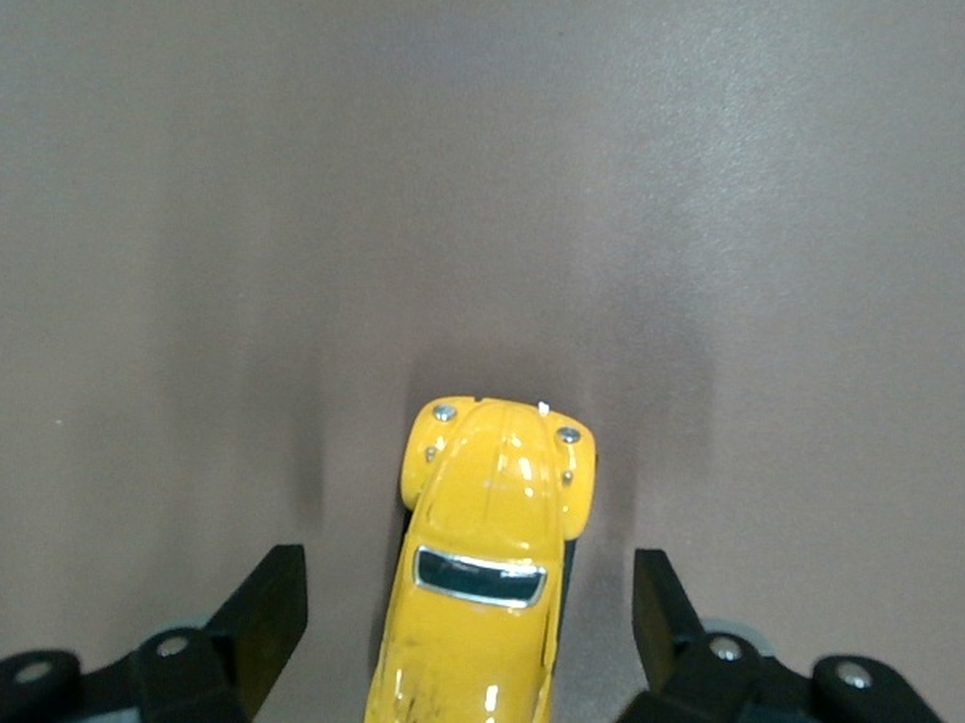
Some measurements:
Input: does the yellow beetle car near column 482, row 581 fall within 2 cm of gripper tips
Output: no
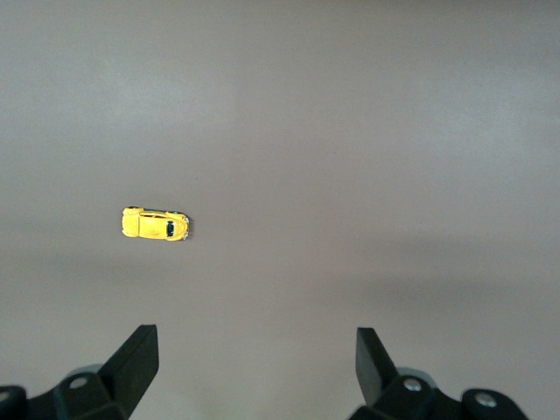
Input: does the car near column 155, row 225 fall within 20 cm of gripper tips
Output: no
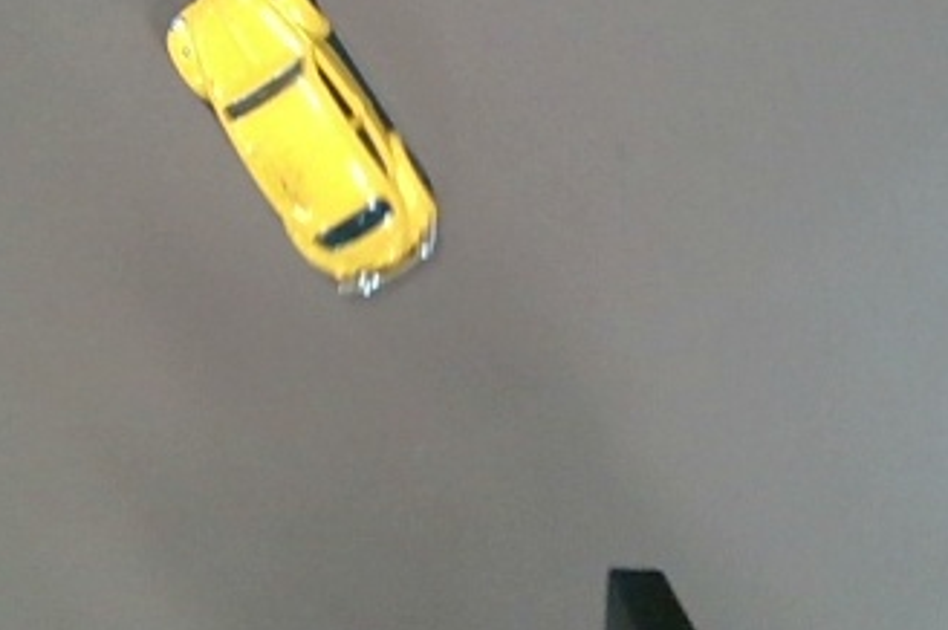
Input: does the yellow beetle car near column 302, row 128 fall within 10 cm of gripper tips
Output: no
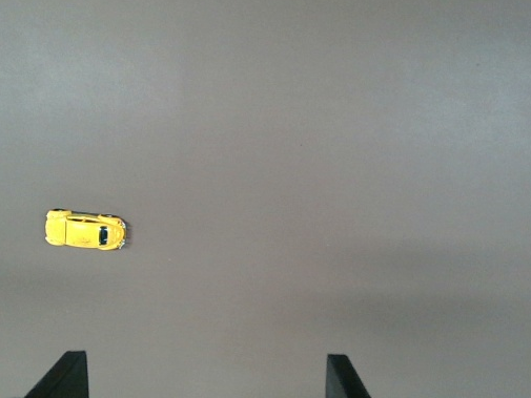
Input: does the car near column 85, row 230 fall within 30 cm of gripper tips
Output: no
